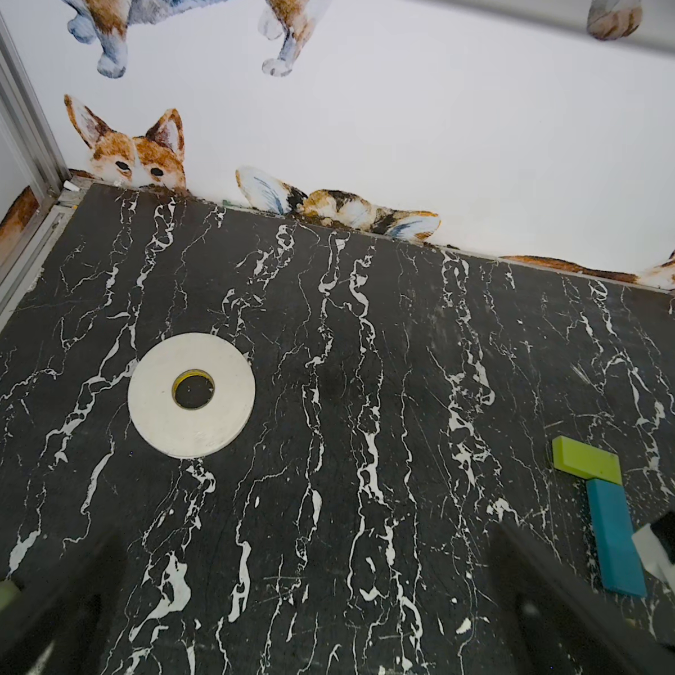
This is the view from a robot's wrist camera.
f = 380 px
Measure how far the lime green block located at (576, 458) is from the gripper's fingertips. -> Approximately 0.400 m.
Estimate the vertical offset, in the end effector's frame, from the end-effector axis to the teal block located at (618, 556). -> Down 0.231 m.
Find the left/right offset of the teal block located at (618, 556) relative to the tips of the gripper. -> Right 0.275 m.
What distance along the pointing axis separates the jaws from the teal block located at (618, 556)? -> Approximately 0.150 m.
